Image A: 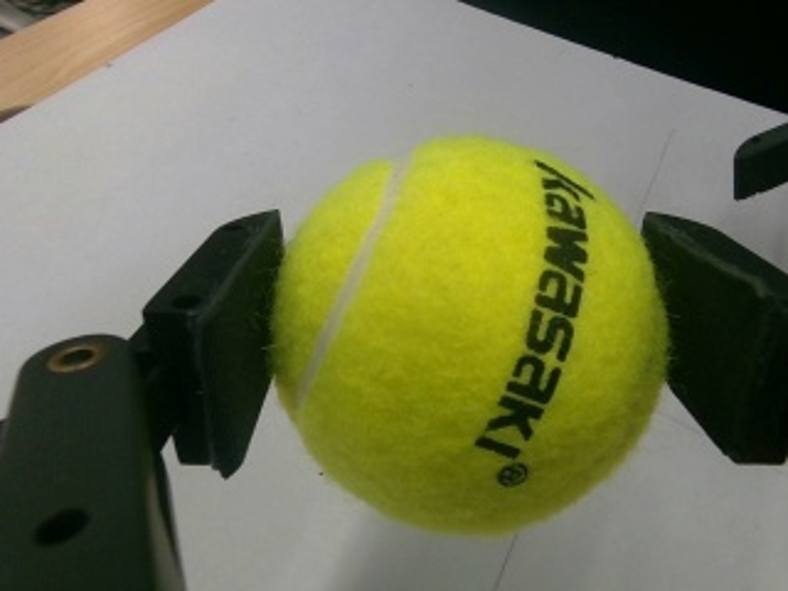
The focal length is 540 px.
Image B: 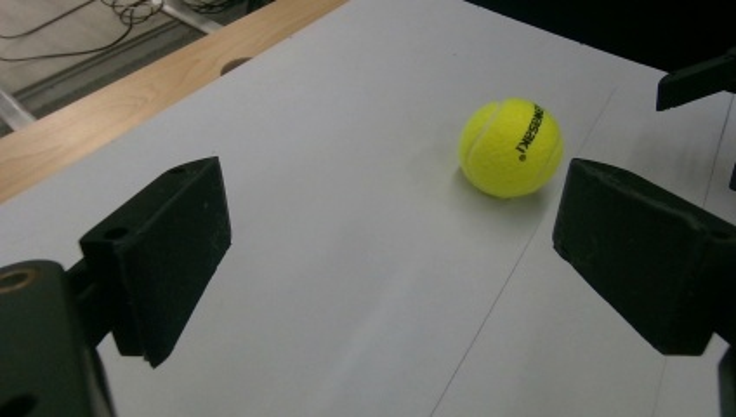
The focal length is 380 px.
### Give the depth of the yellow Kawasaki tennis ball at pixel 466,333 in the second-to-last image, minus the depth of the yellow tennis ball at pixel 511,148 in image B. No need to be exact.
-15 centimeters.

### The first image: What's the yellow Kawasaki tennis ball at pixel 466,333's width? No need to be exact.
6 centimeters.

